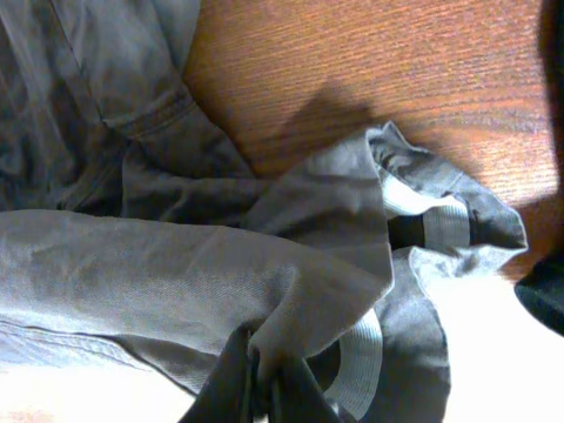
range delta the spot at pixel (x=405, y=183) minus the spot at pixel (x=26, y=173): -2.5 inches.
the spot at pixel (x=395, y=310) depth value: 8.3 inches.
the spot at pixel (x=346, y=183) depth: 7.9 inches.
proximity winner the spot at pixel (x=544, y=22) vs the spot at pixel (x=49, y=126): The spot at pixel (x=544, y=22).
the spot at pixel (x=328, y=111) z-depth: 8.6 inches.
